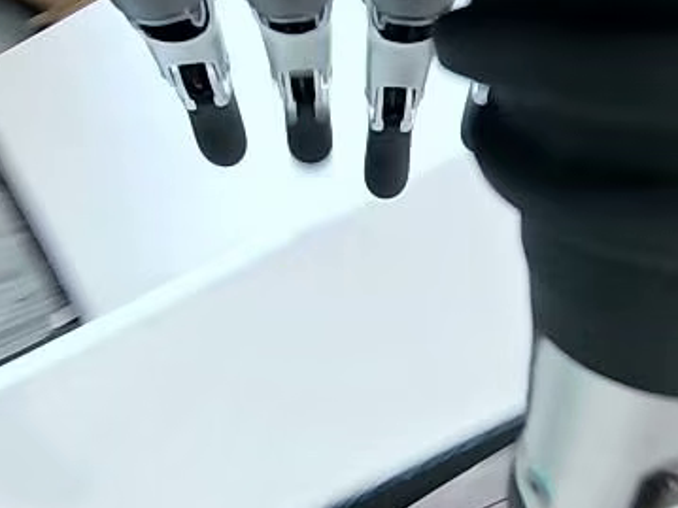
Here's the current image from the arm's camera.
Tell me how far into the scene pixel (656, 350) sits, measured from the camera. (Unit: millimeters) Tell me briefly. The estimated depth of pixel (656, 350) from the camera is 84 mm.
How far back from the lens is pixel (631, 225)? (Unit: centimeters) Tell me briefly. The camera is separated from pixel (631, 225) by 6.7 cm.
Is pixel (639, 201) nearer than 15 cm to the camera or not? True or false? true
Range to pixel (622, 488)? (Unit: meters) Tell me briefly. The distance from the camera to pixel (622, 488) is 0.113 m.
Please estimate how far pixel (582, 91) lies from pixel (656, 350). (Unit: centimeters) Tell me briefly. The straight-line distance between pixel (582, 91) and pixel (656, 350) is 4.4 cm.
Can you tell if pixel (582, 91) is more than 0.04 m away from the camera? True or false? true
